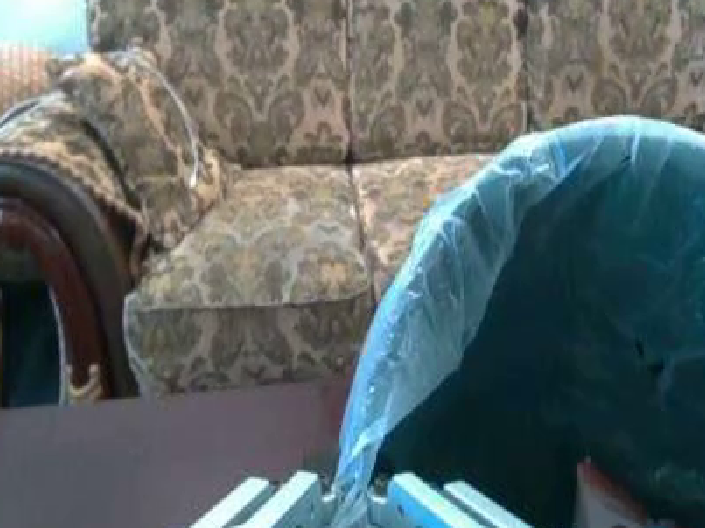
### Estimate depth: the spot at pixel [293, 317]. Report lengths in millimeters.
1140 mm

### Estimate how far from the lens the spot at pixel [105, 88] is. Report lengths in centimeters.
119.8 cm

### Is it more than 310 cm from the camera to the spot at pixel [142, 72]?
No

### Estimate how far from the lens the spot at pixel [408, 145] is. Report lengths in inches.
65.1 in

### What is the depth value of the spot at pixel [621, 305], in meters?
0.270 m

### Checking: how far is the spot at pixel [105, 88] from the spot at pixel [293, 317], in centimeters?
55.5 cm

